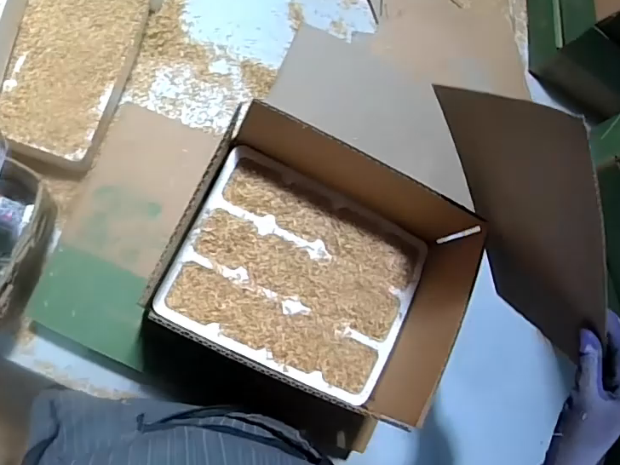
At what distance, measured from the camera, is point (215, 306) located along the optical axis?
0.485m

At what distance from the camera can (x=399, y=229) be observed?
0.556m

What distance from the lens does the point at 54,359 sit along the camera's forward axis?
0.556 m

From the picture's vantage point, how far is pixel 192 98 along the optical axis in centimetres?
65.8

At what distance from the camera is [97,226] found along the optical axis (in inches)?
20.92

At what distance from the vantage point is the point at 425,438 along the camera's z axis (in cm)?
68.1

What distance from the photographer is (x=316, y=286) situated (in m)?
0.518

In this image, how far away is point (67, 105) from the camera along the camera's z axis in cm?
53.4

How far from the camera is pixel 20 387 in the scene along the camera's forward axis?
1281 millimetres

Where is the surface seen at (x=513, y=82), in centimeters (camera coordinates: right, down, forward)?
(35.2, -21.7, 79.4)
